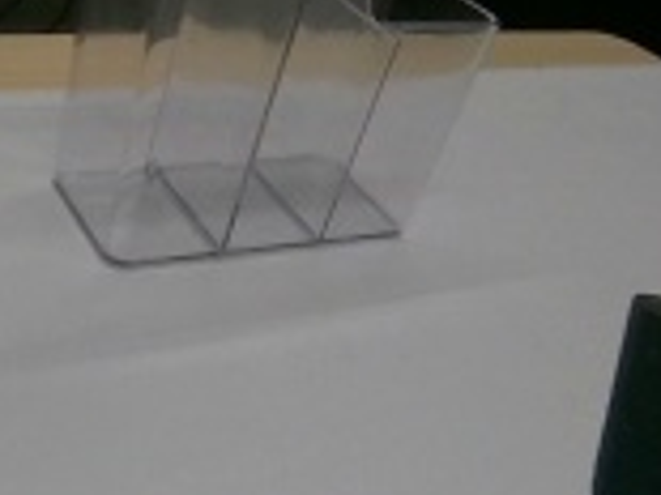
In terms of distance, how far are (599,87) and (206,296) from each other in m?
0.350

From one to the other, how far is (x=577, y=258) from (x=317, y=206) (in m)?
0.123

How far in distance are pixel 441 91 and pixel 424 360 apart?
0.092m

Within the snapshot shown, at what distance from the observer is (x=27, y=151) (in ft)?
1.133

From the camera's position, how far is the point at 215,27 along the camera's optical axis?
0.273m

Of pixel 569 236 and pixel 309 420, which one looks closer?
pixel 309 420

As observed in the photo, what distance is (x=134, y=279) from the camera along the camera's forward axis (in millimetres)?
302

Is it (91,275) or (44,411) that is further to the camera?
(91,275)

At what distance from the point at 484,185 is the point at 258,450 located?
212mm

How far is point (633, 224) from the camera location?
0.446 meters

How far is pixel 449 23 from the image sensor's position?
1.052 ft

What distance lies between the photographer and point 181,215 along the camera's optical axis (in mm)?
308

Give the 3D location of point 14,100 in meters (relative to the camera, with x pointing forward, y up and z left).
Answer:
(0.375, 0.063, 0.131)

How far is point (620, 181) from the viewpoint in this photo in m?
0.483

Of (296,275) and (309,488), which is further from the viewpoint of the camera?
(296,275)

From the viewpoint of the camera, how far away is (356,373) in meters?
0.300

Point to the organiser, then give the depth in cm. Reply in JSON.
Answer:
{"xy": [266, 87], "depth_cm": 29.3}

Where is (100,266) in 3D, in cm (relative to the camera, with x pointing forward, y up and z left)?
(30.2, -0.6, 7.6)
